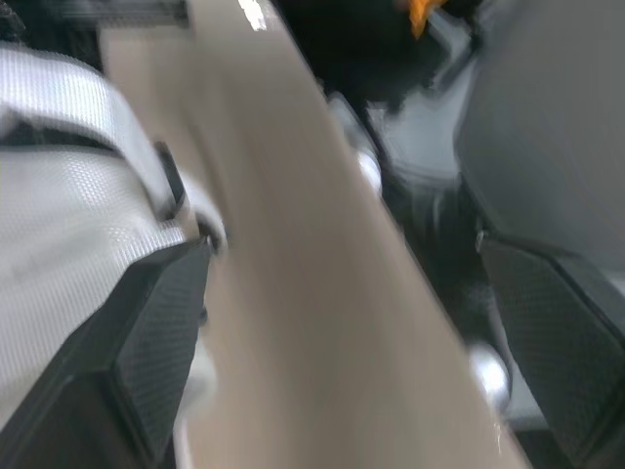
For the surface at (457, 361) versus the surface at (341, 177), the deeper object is the surface at (341, 177).
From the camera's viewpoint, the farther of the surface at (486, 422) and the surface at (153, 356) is the surface at (486, 422).
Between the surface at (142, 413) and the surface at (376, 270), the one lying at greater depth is the surface at (376, 270).
